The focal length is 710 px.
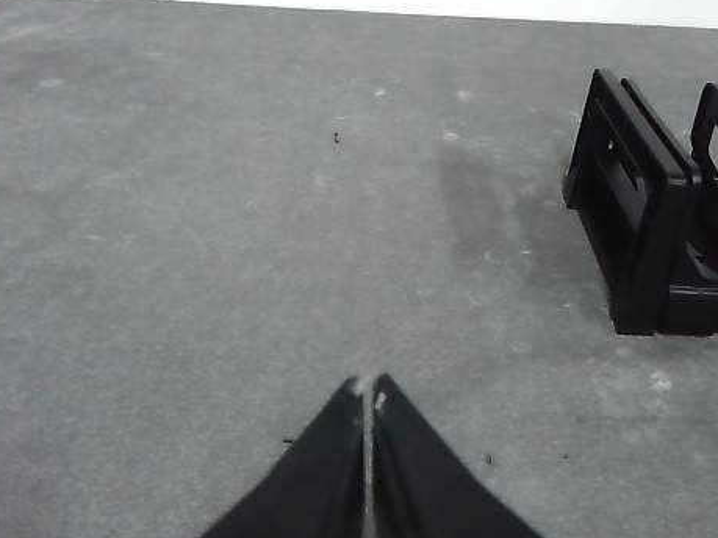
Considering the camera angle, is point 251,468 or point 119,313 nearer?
point 251,468

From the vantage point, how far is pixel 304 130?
18.37 inches

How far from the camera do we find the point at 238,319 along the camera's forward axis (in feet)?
1.02

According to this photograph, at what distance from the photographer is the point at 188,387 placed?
28.0 cm

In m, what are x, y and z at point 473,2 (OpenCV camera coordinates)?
(0.112, -0.262, 0.683)

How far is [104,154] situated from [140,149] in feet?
0.07

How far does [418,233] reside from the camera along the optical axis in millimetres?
373

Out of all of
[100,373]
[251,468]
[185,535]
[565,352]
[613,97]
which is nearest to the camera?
[185,535]

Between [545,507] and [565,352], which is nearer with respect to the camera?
[545,507]

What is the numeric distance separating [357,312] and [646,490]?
5.30 inches

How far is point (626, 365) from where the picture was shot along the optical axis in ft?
0.98

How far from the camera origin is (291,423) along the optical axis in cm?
26.7

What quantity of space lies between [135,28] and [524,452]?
51.3cm

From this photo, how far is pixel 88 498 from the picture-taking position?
0.785ft

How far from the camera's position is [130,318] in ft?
1.02

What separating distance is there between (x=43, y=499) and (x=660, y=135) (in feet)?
0.89

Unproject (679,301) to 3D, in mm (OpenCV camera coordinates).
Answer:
(138, 14, 307)

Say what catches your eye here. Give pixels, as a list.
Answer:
- rack (695, 211)
